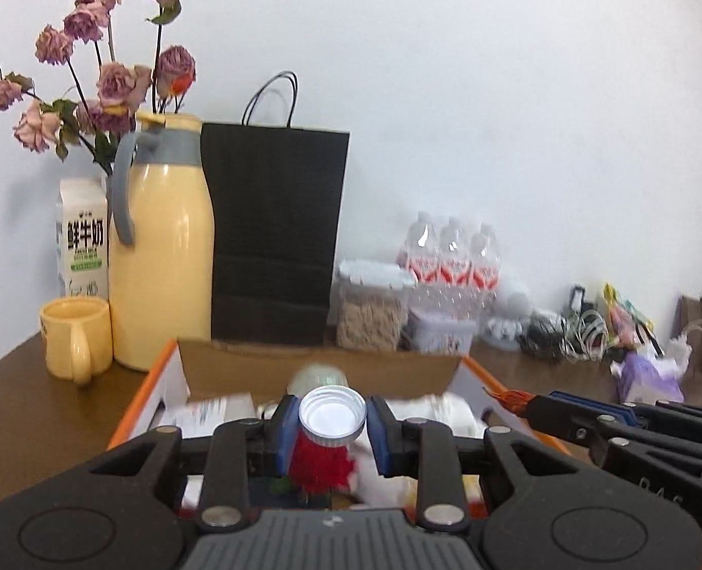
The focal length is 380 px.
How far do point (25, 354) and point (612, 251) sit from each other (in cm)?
114.6

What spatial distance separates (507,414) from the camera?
1.066ft

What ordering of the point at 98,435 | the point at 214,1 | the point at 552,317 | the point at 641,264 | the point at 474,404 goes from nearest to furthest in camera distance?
the point at 98,435 < the point at 474,404 < the point at 214,1 < the point at 552,317 < the point at 641,264

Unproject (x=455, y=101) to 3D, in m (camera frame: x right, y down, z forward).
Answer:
(0.196, -0.343, 0.632)

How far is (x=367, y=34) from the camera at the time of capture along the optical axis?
0.581 m

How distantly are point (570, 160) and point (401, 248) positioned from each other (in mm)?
433

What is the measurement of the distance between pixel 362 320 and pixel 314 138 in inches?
10.91

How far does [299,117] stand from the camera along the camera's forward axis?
0.606m

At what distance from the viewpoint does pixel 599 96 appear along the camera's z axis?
2.168 feet

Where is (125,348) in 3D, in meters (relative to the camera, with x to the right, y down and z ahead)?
(-0.276, 0.074, 0.402)

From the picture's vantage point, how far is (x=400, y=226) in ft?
2.213

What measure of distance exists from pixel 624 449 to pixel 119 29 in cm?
86.6

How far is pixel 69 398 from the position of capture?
0.315 meters

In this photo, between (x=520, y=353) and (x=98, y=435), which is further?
(x=520, y=353)

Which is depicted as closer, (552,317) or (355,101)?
(355,101)

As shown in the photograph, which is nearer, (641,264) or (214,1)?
(214,1)

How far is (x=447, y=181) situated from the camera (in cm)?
66.6

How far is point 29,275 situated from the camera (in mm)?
580

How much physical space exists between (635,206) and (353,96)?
722mm

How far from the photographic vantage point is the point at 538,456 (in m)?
0.080

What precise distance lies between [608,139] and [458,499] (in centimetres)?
93.5

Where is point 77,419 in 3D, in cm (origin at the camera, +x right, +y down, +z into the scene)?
(-27.0, 12.8, 28.8)

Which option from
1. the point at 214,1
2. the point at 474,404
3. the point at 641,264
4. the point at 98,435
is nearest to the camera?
the point at 98,435
